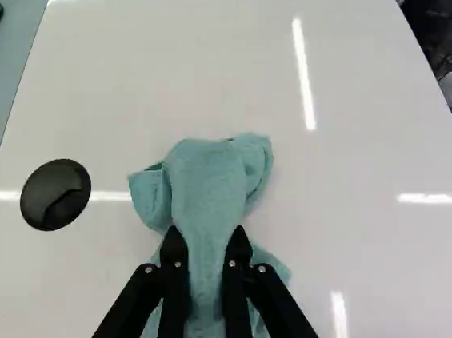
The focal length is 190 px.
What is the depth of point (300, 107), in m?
0.24
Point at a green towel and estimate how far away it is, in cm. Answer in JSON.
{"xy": [211, 176], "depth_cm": 13.5}
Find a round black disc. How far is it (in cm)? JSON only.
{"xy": [55, 193], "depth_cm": 22.9}
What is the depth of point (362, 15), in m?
0.28
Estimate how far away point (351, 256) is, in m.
0.19
